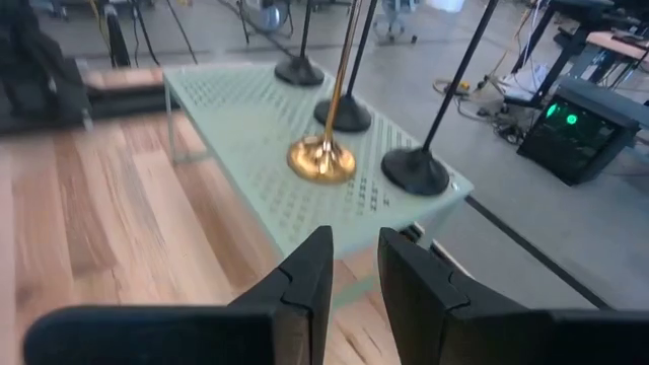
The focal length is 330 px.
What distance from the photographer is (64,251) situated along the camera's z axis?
34.2cm

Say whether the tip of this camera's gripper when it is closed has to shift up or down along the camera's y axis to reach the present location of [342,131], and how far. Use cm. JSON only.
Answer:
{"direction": "up", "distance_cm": 7.6}

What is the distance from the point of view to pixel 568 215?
2008 mm

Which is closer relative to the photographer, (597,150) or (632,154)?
(597,150)

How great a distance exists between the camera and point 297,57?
43.8cm

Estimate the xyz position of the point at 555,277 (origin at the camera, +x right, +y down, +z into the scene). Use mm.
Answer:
(1123, 453, 1591)

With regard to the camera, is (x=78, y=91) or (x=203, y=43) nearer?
(x=78, y=91)

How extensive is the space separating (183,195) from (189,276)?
126 mm

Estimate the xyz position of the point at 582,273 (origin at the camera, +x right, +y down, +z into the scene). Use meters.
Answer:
(1.303, 0.449, 1.650)

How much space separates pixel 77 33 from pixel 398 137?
3320mm

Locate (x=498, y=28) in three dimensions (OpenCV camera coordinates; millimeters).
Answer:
(2396, -2149, 4511)

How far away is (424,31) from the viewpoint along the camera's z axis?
14.879 feet

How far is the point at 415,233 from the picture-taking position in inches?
16.99

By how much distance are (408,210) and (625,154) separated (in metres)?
3.532

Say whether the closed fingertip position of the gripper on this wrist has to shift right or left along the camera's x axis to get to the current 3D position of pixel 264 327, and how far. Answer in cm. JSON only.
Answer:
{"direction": "left", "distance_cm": 1.7}

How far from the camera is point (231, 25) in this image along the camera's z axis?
342.9 centimetres

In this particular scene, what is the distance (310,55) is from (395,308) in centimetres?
324.6

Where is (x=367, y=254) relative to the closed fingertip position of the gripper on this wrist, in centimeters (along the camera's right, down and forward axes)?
(4.3, 7.1, 30.8)

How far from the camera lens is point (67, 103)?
481mm

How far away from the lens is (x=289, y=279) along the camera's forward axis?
68 millimetres

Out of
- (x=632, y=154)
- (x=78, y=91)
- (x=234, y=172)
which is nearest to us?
(x=234, y=172)

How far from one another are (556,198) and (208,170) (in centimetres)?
235.6

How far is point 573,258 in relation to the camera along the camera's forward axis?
1.724 meters

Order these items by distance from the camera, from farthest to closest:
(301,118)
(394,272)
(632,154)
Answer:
(632,154)
(301,118)
(394,272)

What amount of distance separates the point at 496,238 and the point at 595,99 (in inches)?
50.62

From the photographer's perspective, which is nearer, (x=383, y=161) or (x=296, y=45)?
(x=383, y=161)

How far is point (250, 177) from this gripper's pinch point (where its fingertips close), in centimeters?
18.7
